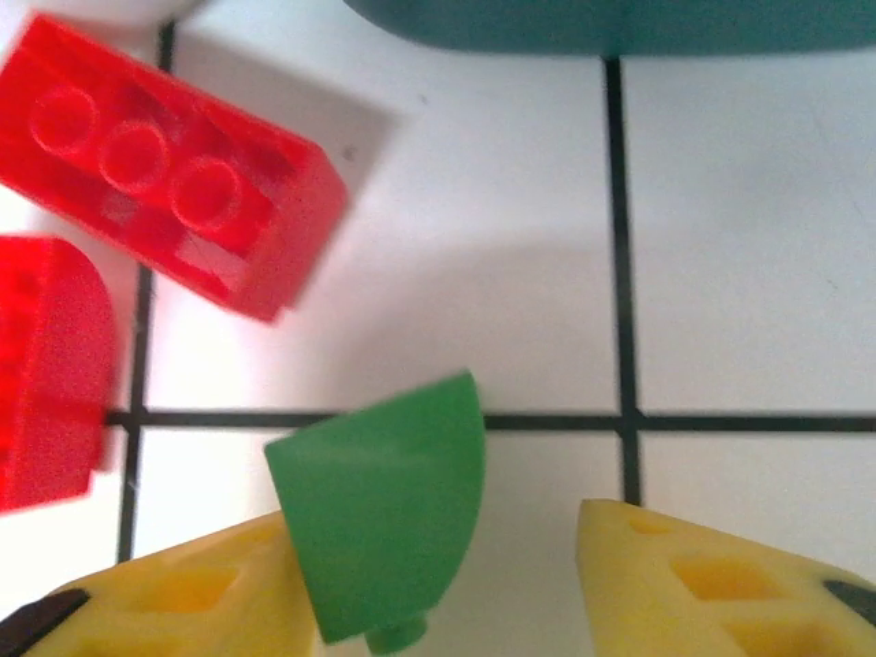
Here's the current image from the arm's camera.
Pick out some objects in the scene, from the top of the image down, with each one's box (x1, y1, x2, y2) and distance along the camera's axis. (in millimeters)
1. red toy brick: [0, 15, 348, 322], 91 mm
2. red toy brick: [0, 235, 116, 511], 95 mm

